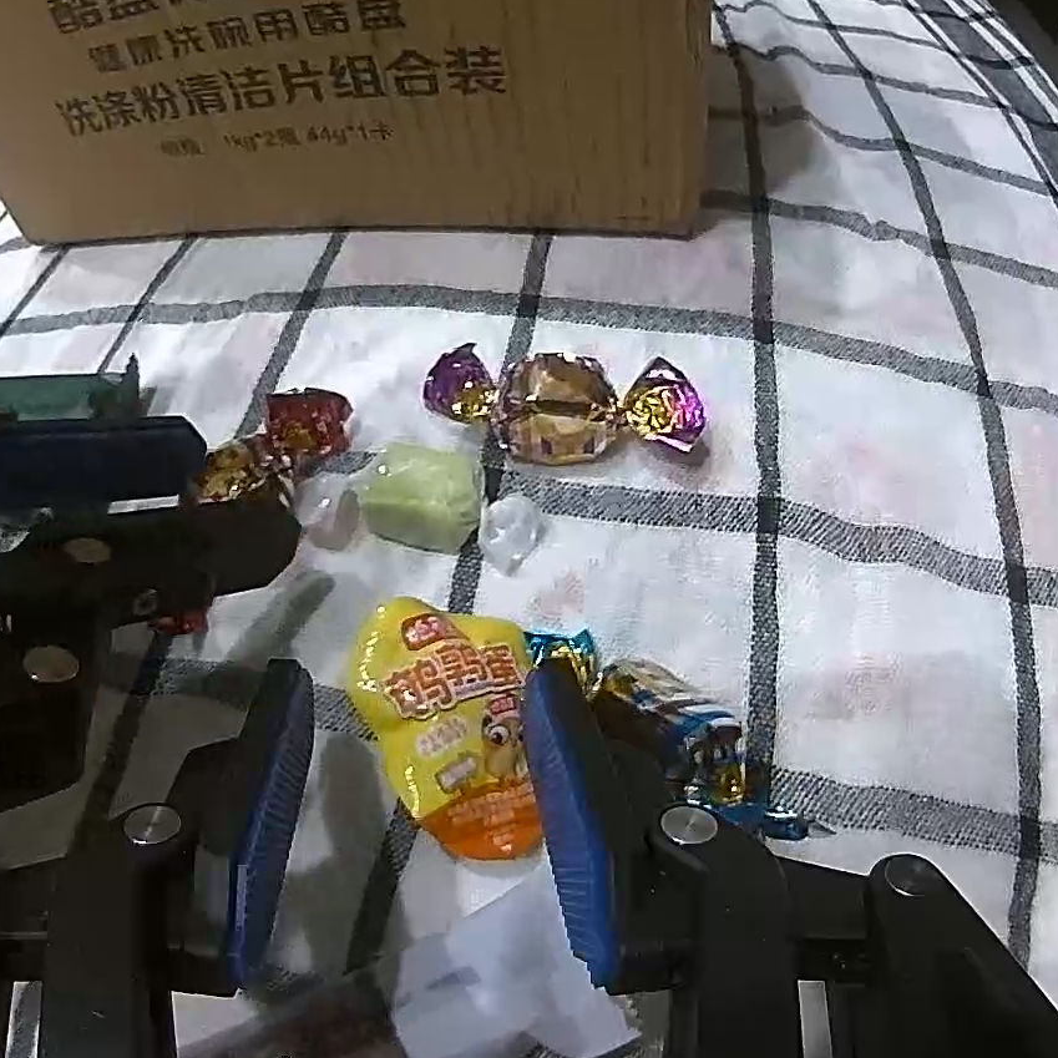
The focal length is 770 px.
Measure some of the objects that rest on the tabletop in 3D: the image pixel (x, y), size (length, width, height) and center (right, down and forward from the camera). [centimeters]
purple gold wrapped candy: [550, 409], [5.7, 2.0, 1.9], [0.7, -2.4, 16.0] cm

